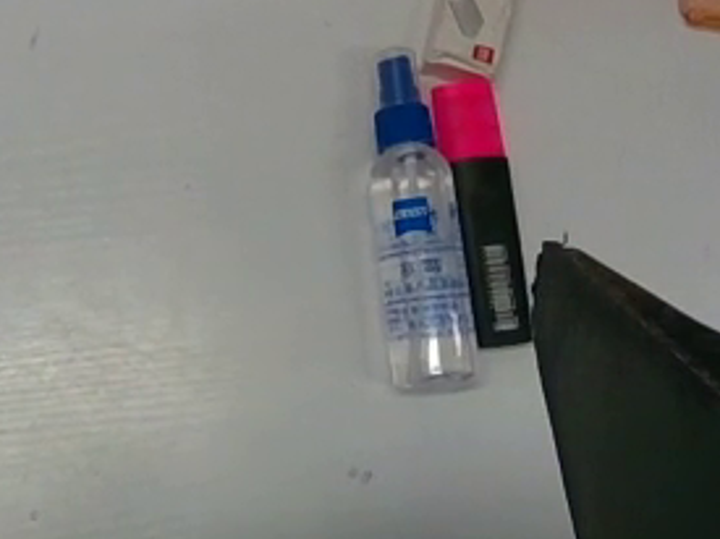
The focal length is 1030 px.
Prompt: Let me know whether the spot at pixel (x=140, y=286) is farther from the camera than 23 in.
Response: no

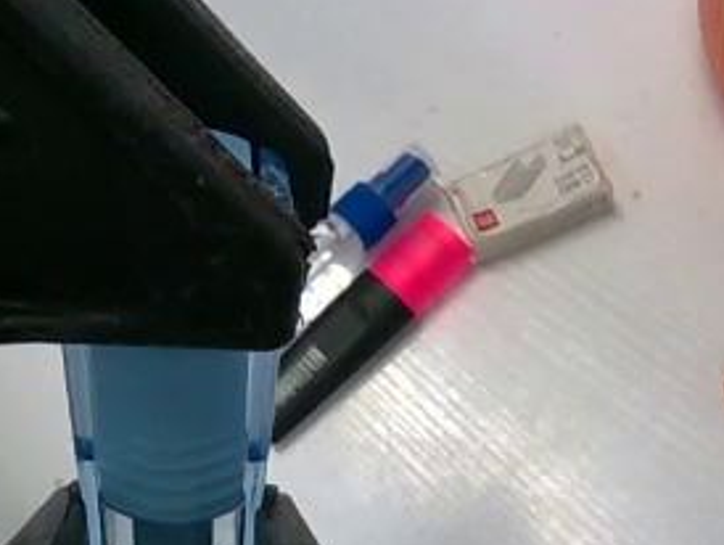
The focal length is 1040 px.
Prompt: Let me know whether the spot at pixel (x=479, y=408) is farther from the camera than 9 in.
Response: yes

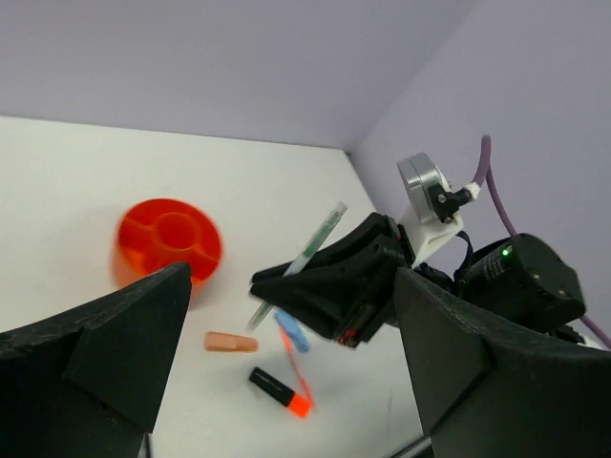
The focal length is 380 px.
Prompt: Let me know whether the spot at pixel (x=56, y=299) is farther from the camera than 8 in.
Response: yes

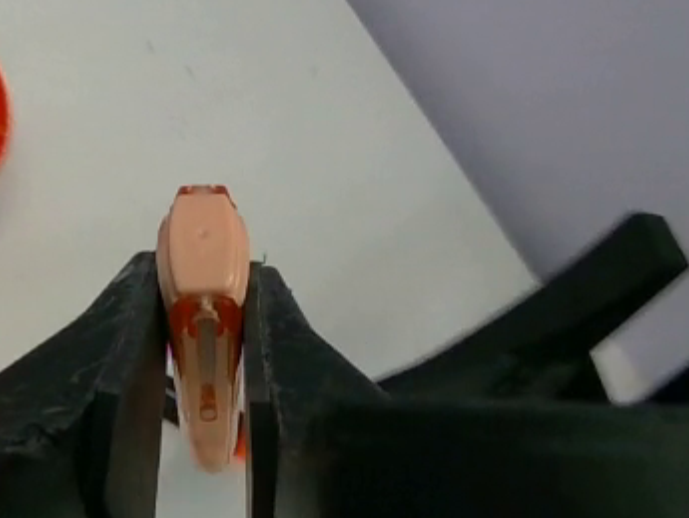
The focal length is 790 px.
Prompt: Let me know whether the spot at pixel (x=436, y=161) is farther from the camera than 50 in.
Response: no

